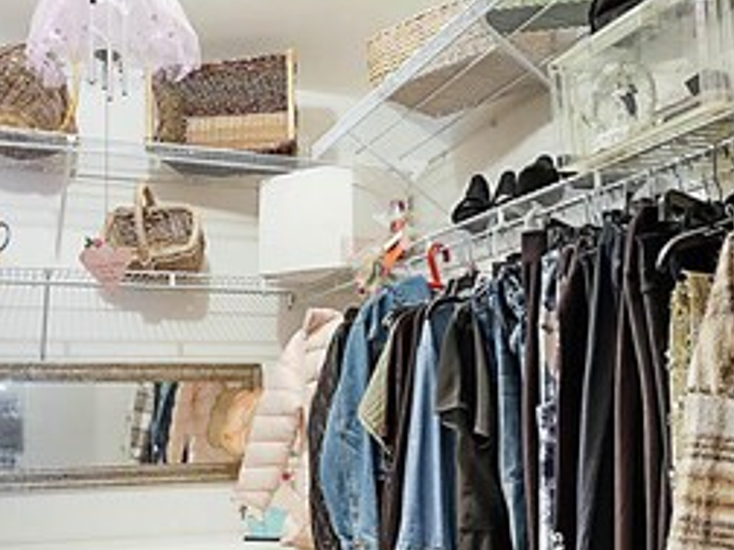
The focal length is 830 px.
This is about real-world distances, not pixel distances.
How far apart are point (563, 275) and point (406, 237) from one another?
1.01 m

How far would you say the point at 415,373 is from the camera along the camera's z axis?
165 centimetres

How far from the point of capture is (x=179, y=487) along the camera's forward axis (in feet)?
9.88

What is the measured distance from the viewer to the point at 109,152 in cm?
299

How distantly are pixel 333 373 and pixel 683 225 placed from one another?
1027mm

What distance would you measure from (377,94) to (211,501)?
160cm

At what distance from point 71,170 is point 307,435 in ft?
4.50

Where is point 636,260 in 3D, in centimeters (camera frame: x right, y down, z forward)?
(38, -1, 125)

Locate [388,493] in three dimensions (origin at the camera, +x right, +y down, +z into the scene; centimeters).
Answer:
(4, 45, 164)

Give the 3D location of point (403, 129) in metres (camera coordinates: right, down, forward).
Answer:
(0.11, -0.47, 2.96)

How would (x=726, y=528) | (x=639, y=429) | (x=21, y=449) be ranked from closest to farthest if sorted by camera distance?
(x=726, y=528)
(x=639, y=429)
(x=21, y=449)

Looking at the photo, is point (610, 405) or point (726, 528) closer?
point (726, 528)

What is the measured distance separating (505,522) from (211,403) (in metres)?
1.88

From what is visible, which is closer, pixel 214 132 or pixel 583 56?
pixel 583 56

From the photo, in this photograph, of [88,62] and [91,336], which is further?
[91,336]

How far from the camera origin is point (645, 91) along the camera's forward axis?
62.4 inches

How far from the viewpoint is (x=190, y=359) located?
3.11m

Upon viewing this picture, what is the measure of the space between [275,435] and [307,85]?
152 centimetres

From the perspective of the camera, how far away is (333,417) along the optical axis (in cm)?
203

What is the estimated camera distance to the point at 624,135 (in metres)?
1.61

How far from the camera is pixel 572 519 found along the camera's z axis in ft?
4.21

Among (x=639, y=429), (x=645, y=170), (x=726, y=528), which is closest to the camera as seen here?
(x=726, y=528)

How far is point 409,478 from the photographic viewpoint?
1562mm
